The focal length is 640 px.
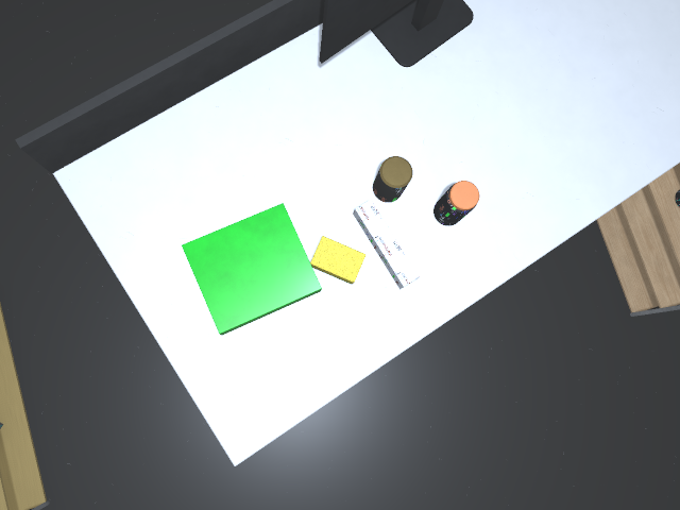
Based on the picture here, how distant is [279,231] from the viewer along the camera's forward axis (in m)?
1.292

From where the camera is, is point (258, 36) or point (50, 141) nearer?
point (50, 141)

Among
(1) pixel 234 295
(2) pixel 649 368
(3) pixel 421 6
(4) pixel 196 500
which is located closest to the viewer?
(1) pixel 234 295

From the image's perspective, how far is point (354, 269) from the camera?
130.4 centimetres

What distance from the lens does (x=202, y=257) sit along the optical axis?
4.168 feet

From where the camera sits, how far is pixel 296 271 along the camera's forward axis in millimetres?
1280

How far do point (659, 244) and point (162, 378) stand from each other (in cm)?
172.8

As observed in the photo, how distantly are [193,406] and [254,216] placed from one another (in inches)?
41.39

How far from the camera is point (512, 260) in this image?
4.508 feet

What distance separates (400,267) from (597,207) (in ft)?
1.582

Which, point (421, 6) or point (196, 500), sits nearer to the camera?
point (421, 6)

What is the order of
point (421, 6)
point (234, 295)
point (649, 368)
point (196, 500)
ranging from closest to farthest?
point (234, 295) < point (421, 6) < point (196, 500) < point (649, 368)

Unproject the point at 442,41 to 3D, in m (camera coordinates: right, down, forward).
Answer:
(0.232, -0.482, 1.440)

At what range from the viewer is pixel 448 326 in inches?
87.67

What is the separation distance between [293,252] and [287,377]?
0.835 ft

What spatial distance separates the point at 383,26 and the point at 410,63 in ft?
0.349

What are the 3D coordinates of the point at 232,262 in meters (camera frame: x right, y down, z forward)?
(-0.214, 0.016, 1.273)

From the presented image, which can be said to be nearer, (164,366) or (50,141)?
(50,141)

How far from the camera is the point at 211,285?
1263 millimetres

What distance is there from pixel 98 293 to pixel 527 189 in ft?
4.797

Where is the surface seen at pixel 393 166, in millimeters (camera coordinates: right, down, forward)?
(106, -176, 1262)

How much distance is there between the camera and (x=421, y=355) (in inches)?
86.69

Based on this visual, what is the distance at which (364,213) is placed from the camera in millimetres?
1317
